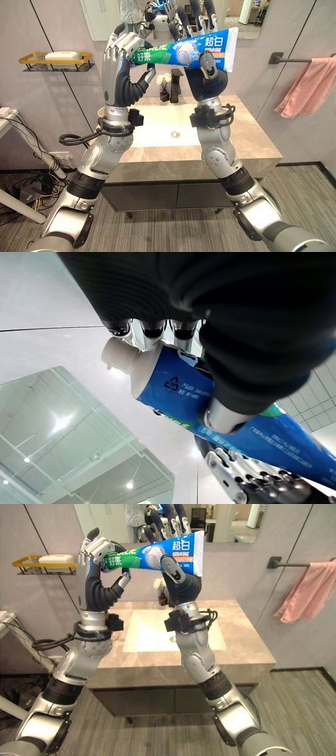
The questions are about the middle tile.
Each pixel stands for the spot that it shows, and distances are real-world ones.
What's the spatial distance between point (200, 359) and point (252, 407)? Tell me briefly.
Close to 5.6 cm.

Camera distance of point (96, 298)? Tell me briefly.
Roughly 7.0 cm from the viewpoint.

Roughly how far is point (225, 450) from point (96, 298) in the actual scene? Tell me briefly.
roughly 20.8 cm

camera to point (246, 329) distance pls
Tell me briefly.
Close to 4.6 cm.

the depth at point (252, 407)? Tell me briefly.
Estimated at 7.3 cm.

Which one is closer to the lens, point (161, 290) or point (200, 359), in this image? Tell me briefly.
I'd say point (161, 290).

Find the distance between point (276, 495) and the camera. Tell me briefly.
Roughly 15.1 cm.

